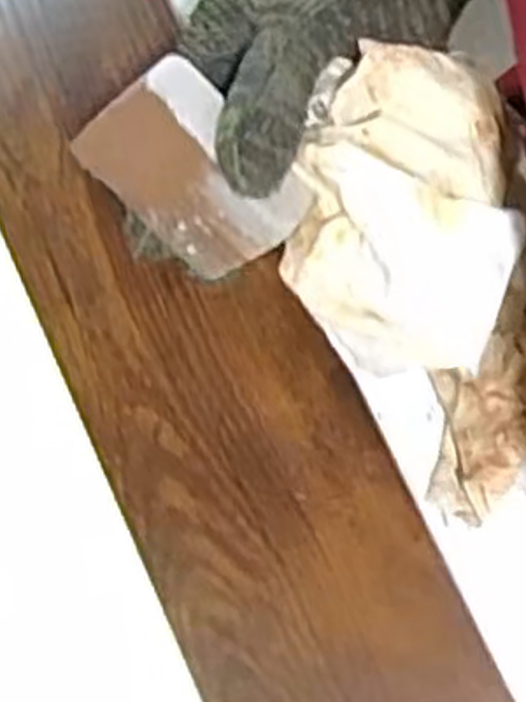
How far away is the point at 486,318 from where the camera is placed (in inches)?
14.25

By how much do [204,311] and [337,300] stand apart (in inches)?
2.98

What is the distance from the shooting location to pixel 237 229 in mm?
383

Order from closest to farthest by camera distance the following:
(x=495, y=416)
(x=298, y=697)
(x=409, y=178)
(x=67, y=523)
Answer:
(x=409, y=178)
(x=298, y=697)
(x=495, y=416)
(x=67, y=523)

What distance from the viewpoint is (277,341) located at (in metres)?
0.431

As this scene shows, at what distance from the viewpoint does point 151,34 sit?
465 mm

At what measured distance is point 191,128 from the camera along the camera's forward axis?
1.198 ft

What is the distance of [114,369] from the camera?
432 millimetres

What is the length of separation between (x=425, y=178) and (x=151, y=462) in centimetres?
14.9

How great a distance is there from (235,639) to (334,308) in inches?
4.93

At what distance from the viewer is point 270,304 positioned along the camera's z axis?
1.424 ft

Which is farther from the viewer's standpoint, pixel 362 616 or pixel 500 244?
pixel 362 616

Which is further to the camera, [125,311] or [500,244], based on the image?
[125,311]

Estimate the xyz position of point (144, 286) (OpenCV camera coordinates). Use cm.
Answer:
(-4.6, -2.5, 44.6)

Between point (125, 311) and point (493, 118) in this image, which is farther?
point (125, 311)

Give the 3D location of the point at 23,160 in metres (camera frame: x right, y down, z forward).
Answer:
(-0.093, -0.075, 0.452)

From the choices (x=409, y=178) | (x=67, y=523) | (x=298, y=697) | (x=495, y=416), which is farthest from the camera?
(x=67, y=523)

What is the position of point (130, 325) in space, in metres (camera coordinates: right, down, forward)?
(-0.050, -0.010, 0.439)

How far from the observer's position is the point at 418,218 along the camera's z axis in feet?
1.163

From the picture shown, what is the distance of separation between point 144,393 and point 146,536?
2.06 inches

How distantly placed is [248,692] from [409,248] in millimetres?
169

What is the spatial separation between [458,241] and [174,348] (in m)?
0.130

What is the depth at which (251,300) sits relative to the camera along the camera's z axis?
434 millimetres
